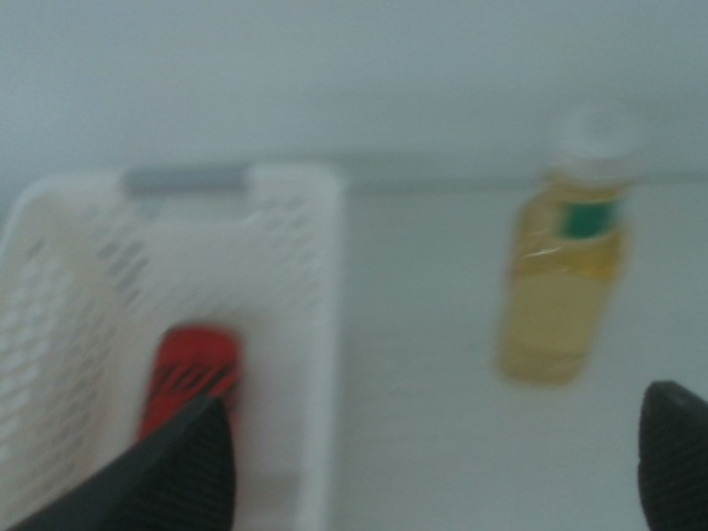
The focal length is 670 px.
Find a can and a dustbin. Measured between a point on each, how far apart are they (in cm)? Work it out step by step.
Can: at (192, 379), depth ≈ 43.0 cm
Dustbin: at (298, 295), depth ≈ 46.4 cm
Difference across the image ≈ 8.1 cm
Depth difference = 46.4 − 43.0 = 3.4 cm
Distance = √(difference across the image² + depth difference²) = √(8.1² + 3.4²) = 8.8 cm
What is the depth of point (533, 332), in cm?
41.1
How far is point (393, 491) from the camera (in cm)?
42.5
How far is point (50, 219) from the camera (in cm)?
39.0
